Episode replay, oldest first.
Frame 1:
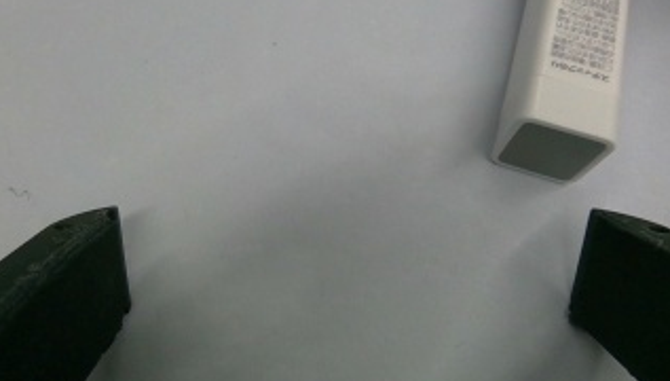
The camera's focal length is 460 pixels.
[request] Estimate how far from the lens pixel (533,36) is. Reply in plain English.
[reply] Close to 0.111 m.
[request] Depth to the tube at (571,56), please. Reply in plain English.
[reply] Estimated at 0.105 m.
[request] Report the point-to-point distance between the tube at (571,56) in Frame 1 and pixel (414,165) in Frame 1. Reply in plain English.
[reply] ~0.042 m
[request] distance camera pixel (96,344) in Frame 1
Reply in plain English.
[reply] The camera is 0.074 m from pixel (96,344) in Frame 1.
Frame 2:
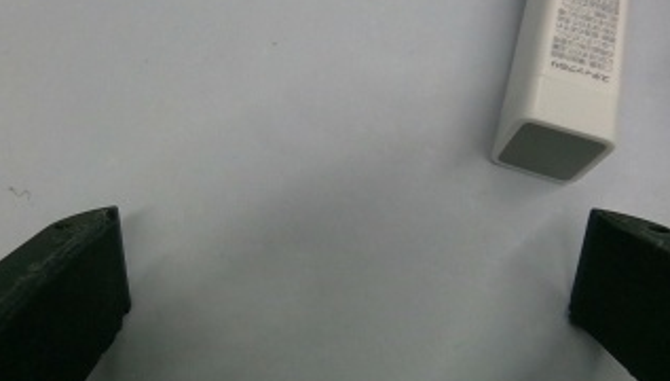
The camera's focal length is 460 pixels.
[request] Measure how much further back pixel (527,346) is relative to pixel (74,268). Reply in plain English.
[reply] Around 0.031 m deeper.
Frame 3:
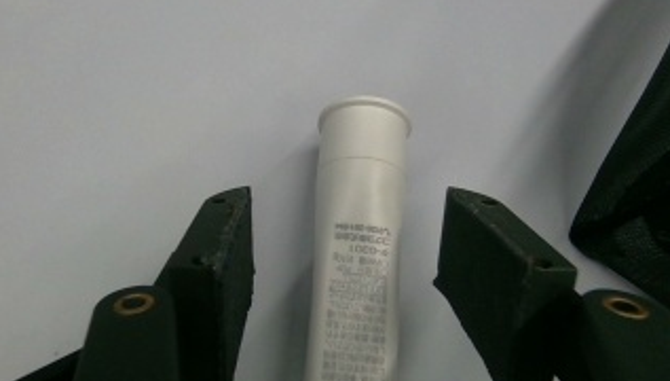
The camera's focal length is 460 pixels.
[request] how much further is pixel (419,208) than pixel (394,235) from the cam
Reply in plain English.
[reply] About 0.028 m further away.
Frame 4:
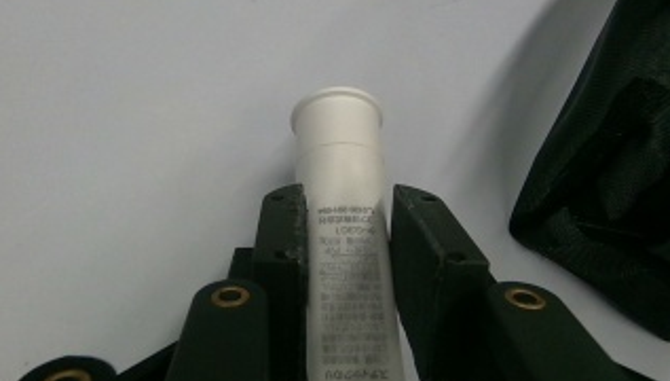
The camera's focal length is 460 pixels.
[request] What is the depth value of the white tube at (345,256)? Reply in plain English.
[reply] The depth is 0.096 m.
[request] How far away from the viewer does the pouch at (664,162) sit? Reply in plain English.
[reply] Looks like 0.099 m.
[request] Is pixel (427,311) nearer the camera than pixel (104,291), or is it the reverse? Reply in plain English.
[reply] Looks like pixel (427,311).
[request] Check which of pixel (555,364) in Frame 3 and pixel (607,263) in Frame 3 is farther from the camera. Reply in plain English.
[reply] It's pixel (607,263) in Frame 3.
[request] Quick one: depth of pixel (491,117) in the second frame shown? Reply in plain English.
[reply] Pixel (491,117) in the second frame shown sits about 0.123 m away.
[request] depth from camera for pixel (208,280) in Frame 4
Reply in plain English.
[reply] I'd estimate 0.134 m.
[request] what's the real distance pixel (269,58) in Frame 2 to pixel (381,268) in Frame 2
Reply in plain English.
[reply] Just about 0.067 m.
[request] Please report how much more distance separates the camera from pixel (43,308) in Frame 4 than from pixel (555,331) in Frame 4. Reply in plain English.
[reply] Roughly 0.062 m.
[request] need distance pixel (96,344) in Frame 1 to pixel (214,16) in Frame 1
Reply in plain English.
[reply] My estimate is 0.100 m.
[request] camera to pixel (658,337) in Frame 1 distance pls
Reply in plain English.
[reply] Maybe 0.072 m.
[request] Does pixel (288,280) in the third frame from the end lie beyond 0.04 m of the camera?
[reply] Yes
